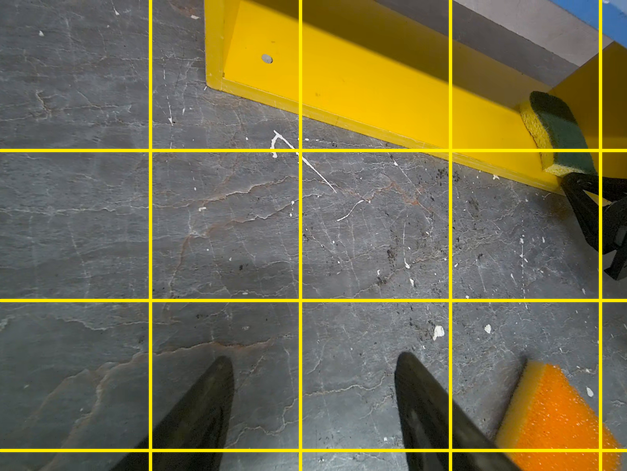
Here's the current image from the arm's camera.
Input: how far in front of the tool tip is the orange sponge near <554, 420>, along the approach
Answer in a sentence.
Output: Along the tool axis, the orange sponge near <554, 420> sits beyond the tool tip by 1.6 inches.
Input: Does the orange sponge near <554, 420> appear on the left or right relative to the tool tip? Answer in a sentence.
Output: Measured against the claw, the orange sponge near <554, 420> lies right.
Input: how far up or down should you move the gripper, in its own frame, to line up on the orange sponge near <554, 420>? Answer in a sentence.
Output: In the gripper's frame, the orange sponge near <554, 420>'s up/down displacement from the approach line is 4.2 inches down.
